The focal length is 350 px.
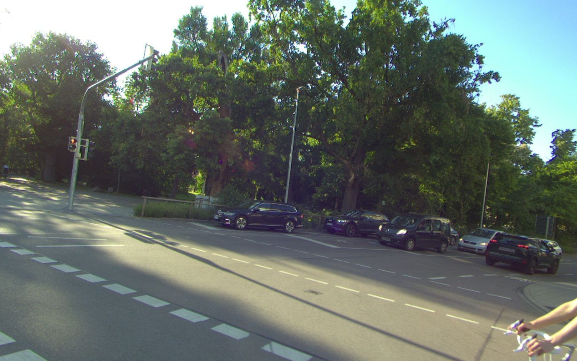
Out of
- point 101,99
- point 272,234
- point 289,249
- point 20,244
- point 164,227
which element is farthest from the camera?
point 101,99

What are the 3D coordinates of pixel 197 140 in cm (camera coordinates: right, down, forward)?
(-499, -209, 1927)

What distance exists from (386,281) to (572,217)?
43313 millimetres

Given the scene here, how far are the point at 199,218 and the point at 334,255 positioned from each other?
870 cm

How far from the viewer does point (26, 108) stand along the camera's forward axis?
141ft

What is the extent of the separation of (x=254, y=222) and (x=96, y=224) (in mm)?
6978

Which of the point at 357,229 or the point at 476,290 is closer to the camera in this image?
the point at 476,290

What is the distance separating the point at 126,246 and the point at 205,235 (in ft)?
13.8

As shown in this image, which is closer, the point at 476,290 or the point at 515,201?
the point at 476,290

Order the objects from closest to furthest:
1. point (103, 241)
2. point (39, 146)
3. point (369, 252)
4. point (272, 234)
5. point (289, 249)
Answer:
point (103, 241) < point (289, 249) < point (369, 252) < point (272, 234) < point (39, 146)

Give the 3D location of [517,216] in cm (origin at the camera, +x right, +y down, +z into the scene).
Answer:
(2670, 413, 4196)

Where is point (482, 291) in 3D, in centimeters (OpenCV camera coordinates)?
(509, 282, 931)

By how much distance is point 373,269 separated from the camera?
33.4ft

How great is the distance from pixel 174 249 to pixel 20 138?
5514 centimetres

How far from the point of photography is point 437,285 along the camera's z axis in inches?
361

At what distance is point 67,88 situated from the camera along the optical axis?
3918 cm

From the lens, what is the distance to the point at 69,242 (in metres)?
7.69

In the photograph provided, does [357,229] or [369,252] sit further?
[357,229]

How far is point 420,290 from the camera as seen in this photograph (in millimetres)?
8066

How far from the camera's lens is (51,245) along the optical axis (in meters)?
7.19

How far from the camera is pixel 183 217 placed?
1745 cm

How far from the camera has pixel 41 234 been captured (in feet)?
27.2

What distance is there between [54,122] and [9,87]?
8923mm
